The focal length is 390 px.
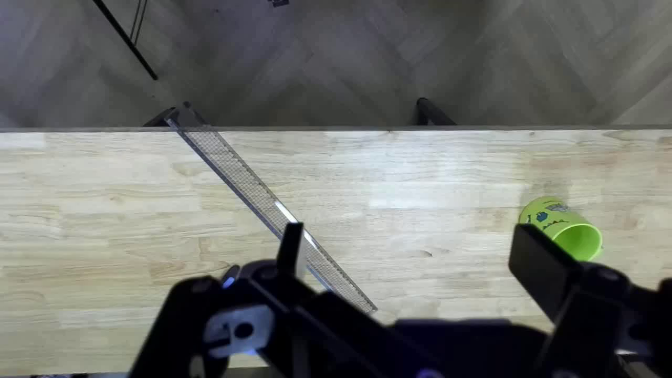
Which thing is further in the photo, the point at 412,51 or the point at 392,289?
the point at 412,51

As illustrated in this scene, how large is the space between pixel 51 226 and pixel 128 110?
2.362ft

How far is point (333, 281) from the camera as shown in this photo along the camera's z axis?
0.73 meters

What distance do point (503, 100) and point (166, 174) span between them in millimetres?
1111

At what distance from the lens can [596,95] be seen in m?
1.31

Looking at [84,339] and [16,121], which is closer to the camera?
[84,339]

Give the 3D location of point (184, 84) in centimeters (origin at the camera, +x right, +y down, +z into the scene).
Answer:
(-49.3, -34.0, 123.5)

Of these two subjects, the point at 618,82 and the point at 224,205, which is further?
the point at 618,82

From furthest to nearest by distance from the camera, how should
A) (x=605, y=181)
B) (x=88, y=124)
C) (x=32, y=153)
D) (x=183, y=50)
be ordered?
(x=88, y=124)
(x=183, y=50)
(x=605, y=181)
(x=32, y=153)

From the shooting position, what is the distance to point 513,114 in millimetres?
1321

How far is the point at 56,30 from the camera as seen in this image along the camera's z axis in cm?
116.2

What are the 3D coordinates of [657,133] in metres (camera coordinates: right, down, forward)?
(0.522, -0.094, 0.630)

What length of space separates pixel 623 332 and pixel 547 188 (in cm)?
65.0

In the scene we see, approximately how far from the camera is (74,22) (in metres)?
1.15

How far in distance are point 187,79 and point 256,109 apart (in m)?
0.23

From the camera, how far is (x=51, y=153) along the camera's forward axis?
597 millimetres

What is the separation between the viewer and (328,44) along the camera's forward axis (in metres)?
1.20

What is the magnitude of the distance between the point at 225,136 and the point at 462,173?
39.0 cm

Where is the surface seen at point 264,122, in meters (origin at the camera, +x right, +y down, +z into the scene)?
(-0.245, -0.230, 1.296)

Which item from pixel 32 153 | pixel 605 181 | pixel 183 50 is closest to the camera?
pixel 32 153

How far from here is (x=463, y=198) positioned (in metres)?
0.67

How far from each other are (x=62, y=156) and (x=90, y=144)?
51 millimetres

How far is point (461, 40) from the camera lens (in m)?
1.22
